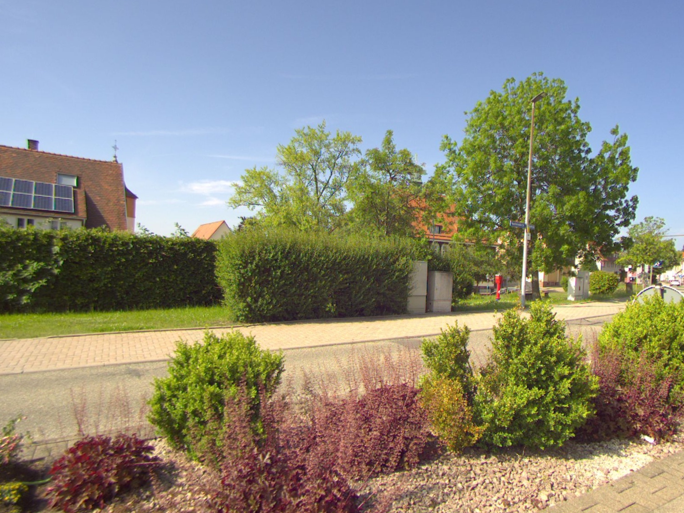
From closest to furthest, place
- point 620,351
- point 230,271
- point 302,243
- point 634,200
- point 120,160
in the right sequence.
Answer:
1. point 620,351
2. point 230,271
3. point 302,243
4. point 634,200
5. point 120,160

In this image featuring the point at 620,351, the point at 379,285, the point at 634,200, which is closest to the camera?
the point at 620,351

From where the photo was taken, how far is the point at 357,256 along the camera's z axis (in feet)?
38.7

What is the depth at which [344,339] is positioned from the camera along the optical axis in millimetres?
9086

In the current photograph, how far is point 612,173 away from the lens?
21878 mm

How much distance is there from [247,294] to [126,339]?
280cm

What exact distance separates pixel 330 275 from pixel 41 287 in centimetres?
770

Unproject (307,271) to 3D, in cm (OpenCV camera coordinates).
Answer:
(-83, 35, 1096)

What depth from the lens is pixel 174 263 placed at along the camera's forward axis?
13.9 metres

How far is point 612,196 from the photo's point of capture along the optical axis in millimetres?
22105

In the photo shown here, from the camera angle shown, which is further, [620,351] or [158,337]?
[158,337]

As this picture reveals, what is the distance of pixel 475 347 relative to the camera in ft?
27.4

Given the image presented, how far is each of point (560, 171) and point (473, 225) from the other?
4642 millimetres

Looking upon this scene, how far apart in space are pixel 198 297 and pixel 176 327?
16.3 ft

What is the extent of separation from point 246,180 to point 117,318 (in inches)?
1274

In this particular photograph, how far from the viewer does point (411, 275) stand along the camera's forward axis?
42.5ft

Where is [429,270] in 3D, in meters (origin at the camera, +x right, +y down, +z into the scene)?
(2.67, 0.41, 13.57)

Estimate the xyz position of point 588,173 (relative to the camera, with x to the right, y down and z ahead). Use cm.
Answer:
(1386, -448, 2489)

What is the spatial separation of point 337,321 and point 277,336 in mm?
2190

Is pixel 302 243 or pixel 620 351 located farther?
pixel 302 243

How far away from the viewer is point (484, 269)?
2612 inches

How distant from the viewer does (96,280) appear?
12840mm

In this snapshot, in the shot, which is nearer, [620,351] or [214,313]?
[620,351]
